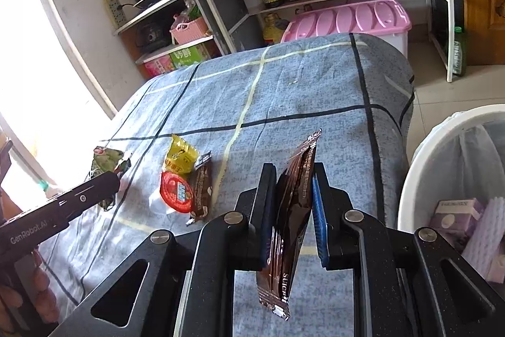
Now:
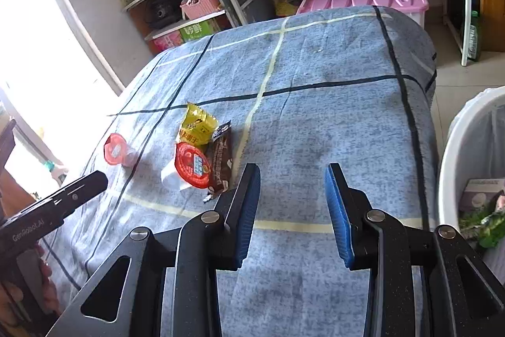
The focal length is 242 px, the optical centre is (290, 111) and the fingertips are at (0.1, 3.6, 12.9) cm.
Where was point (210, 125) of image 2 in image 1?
[192, 155]
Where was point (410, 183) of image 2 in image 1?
[370, 210]
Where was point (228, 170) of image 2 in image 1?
[208, 197]
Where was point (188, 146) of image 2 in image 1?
[172, 175]
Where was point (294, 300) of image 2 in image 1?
[263, 312]
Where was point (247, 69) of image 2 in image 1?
[228, 100]
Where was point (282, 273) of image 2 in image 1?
[253, 289]
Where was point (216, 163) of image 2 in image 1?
[197, 191]
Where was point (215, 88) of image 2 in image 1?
[198, 119]
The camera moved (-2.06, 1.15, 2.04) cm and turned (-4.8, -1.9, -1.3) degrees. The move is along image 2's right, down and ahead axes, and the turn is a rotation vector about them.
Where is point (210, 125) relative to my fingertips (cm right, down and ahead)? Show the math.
Same point in image 1: (192, 155)
Lens distortion: small
Without the rotation = (192, 155) rotated by (4.8, 1.9, 1.3) degrees = (202, 132)
Shift in x = 202 - 210 = -8 px, too small to triangulate
Depth by eye ≈ 24.0 cm
Right of the camera ≈ -8.3 cm
Down from the camera ≈ 1.4 cm
Offset = (right, down, depth) - fingertips = (-8.3, 1.4, 24.0) - (0.1, 3.6, 12.9) = (-8.4, -2.2, 11.1) cm
Would the fingertips close on that exact spot? no
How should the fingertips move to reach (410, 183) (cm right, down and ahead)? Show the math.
Same point in image 1: (370, 210)
Lens distortion: too large to triangulate
Depth by eye ≈ 15.3 cm
Right of the camera ≈ 8.7 cm
Down from the camera ≈ 5.2 cm
Offset = (right, down, depth) - fingertips = (8.7, 5.2, 15.3) - (0.1, 3.6, 12.9) = (8.6, 1.6, 2.4) cm
Would the fingertips close on that exact spot? no
